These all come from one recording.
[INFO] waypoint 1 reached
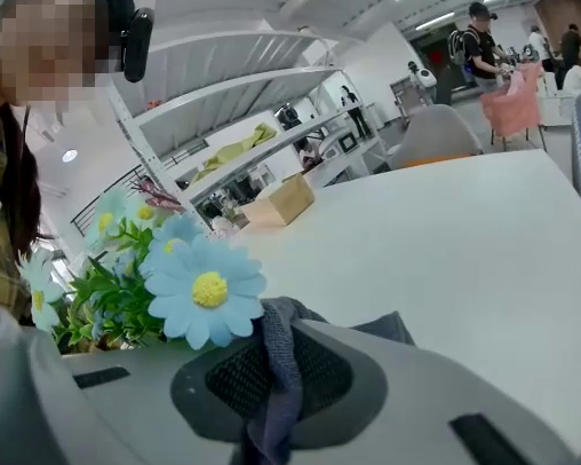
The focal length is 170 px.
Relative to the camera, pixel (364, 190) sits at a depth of 35.0 cm.
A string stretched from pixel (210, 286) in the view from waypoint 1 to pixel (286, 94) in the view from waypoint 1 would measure 196.5 cm.
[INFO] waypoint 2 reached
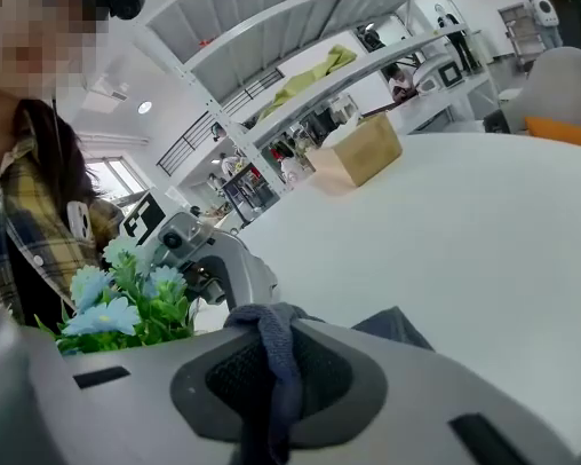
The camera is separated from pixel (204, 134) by 613.7 cm.
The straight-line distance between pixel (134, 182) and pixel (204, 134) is 334.6 cm.
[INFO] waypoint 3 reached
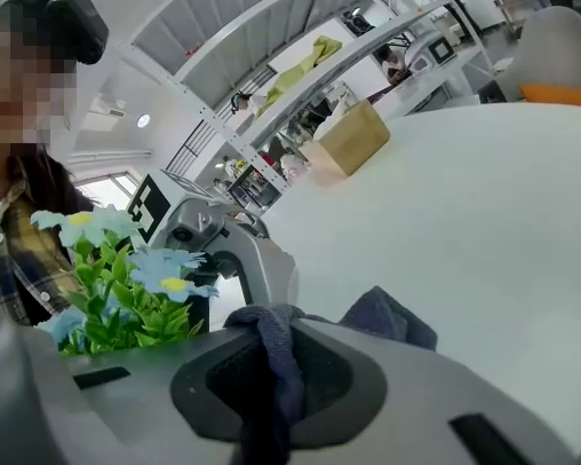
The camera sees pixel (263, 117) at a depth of 64.4 cm.
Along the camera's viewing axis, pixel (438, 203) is 13.1 cm out.
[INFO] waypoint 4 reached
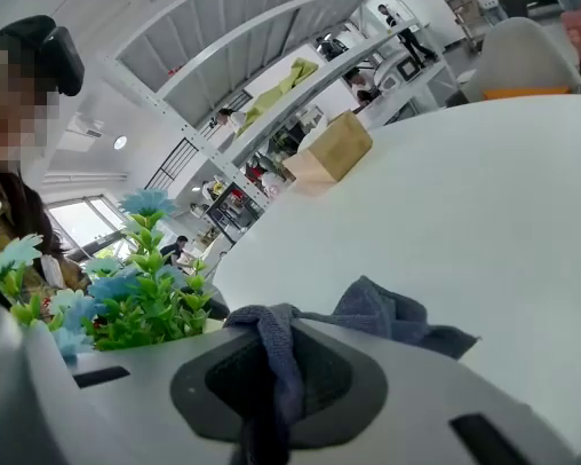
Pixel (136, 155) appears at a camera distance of 521.2 cm.
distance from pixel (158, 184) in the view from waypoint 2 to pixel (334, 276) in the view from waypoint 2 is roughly 769.8 cm
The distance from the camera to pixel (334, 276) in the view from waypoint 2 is 18.6 cm.
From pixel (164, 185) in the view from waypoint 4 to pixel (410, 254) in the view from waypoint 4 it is 840.0 cm.
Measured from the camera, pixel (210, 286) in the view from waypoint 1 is 7.1 cm away.
